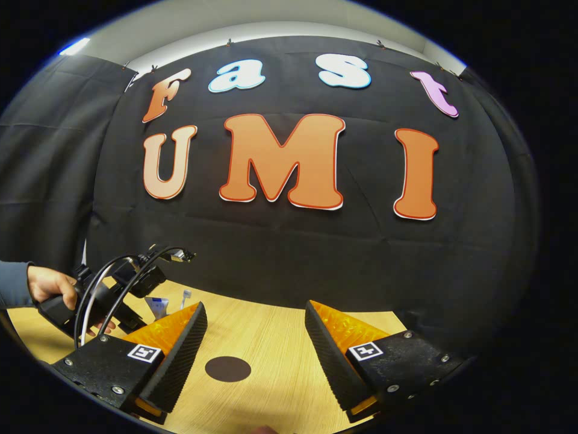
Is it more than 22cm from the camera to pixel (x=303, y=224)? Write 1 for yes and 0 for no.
1
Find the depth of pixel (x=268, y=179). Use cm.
Close to 53.3cm.
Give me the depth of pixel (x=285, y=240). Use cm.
Roughly 54.8cm from the viewpoint.
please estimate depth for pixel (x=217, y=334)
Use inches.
15.0in.
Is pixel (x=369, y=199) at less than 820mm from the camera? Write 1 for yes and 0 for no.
1
